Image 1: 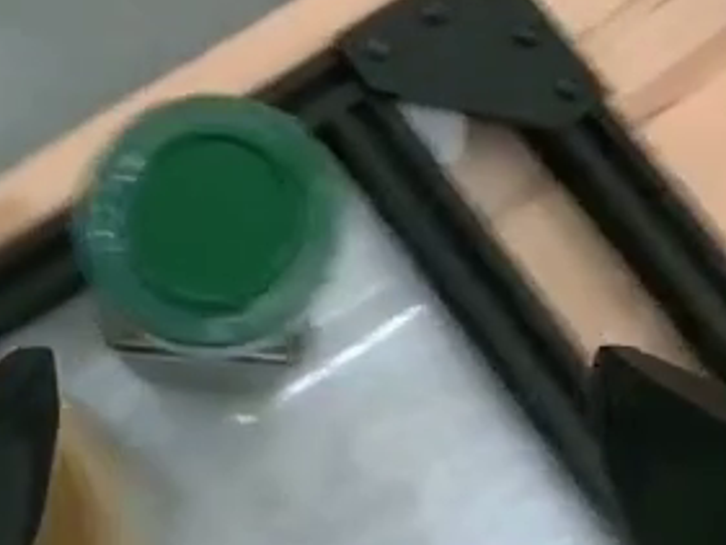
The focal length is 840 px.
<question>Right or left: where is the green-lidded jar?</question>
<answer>left</answer>
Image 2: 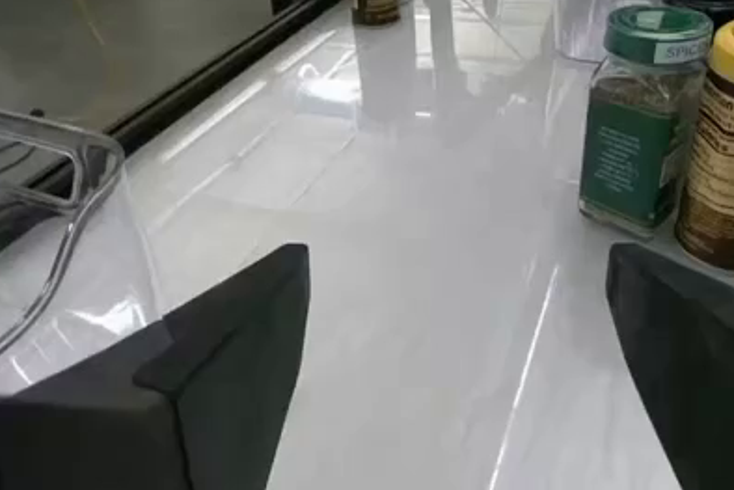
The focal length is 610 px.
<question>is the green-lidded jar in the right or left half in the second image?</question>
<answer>right</answer>
